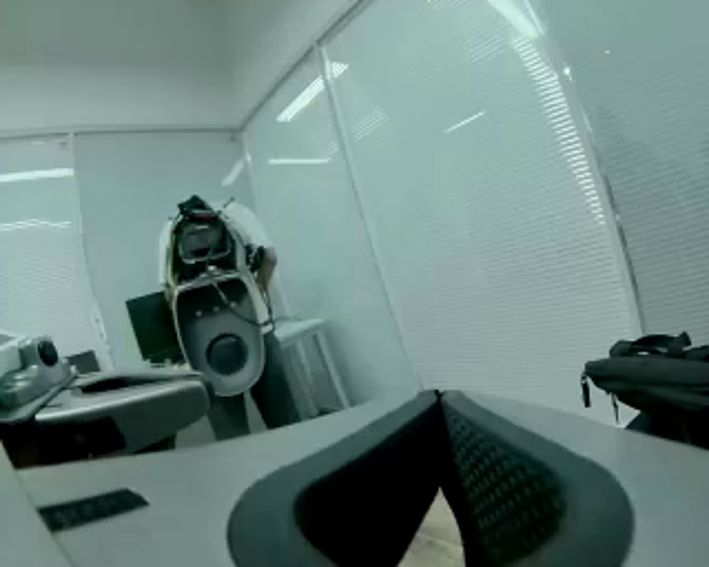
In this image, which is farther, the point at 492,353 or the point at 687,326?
the point at 492,353

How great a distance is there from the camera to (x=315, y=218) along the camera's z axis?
216.7 centimetres

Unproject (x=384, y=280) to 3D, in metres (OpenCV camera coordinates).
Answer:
(0.162, -0.016, 1.868)

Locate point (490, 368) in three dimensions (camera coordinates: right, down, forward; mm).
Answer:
(632, 428, 1524)

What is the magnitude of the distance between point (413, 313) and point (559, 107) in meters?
1.224

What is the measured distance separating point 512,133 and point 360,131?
0.870 metres

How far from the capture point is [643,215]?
864 mm

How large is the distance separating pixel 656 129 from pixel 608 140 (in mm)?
178

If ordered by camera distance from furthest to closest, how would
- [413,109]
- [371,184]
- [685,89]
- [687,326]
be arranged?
[371,184], [413,109], [687,326], [685,89]

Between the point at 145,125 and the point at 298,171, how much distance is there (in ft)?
4.189

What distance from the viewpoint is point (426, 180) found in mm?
1487

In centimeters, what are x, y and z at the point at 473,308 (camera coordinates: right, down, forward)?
(54.1, 13.0, 150.0)

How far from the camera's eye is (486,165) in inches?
49.09

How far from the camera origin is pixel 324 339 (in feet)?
7.552

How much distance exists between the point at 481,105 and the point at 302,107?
1.267 m

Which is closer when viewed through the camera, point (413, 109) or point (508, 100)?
point (508, 100)

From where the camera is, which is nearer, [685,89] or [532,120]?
[685,89]

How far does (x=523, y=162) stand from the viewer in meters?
1.129

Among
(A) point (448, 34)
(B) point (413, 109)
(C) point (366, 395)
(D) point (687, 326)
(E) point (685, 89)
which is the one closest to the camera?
(E) point (685, 89)

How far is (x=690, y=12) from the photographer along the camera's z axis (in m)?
0.507

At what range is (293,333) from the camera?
83.18 inches

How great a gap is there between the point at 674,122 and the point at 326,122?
176.1 centimetres

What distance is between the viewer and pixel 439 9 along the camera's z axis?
3.831ft
